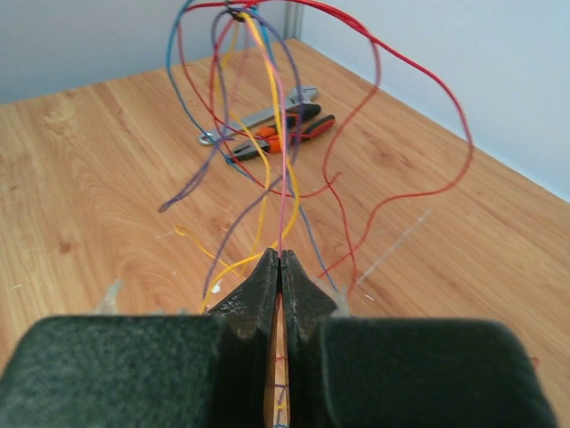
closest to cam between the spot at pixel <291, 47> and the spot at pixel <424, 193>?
I'd say the spot at pixel <424, 193>.
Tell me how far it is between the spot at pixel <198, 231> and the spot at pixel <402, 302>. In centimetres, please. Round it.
Around 24 centimeters, point to point.
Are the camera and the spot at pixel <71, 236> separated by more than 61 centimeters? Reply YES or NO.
NO.
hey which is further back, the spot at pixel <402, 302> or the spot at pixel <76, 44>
The spot at pixel <76, 44> is the more distant one.
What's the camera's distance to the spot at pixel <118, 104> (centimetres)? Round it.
Looks like 57 centimeters.
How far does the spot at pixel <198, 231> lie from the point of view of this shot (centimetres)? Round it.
41 centimeters.
